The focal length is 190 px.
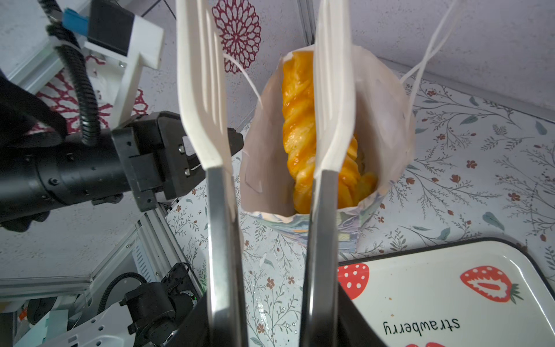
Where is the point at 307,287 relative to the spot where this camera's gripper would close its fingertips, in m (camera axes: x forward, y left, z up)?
(-0.037, -0.010, 0.017)

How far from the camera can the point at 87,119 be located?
0.13 m

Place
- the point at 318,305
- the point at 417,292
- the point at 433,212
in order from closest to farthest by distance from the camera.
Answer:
the point at 318,305 → the point at 417,292 → the point at 433,212

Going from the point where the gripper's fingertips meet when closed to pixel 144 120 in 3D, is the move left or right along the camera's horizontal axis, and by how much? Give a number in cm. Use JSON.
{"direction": "left", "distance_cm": 10.5}

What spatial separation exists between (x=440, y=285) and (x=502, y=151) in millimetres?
264

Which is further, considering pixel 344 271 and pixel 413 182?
pixel 413 182

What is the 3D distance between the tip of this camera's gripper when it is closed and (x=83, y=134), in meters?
0.16

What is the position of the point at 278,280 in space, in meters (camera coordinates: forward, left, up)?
(0.409, -0.006, -0.220)

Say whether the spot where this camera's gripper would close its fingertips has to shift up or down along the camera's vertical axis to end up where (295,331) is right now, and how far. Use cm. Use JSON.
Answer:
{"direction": "down", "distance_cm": 23.7}

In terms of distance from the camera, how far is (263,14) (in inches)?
21.36

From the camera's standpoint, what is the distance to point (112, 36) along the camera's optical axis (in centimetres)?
14.5

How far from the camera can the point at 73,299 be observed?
1.854ft

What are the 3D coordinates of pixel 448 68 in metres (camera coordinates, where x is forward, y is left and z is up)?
(0.457, -0.408, 0.223)

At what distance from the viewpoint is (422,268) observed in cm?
33.5

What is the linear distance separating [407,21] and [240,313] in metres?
0.61

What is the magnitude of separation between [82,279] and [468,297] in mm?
924

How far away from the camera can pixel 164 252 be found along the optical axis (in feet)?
1.76

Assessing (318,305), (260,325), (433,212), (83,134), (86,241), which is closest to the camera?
(318,305)

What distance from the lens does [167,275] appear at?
1.601 ft

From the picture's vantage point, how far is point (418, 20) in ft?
1.41

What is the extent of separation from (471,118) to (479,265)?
0.27 m

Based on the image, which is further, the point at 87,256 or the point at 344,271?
the point at 87,256

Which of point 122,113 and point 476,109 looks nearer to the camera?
point 122,113

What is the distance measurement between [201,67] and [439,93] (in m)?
0.56

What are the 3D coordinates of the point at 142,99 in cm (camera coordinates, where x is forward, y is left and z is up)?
(45.2, 31.0, 15.1)

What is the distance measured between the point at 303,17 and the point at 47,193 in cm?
72.0

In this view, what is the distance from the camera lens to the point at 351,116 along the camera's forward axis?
0.07 metres
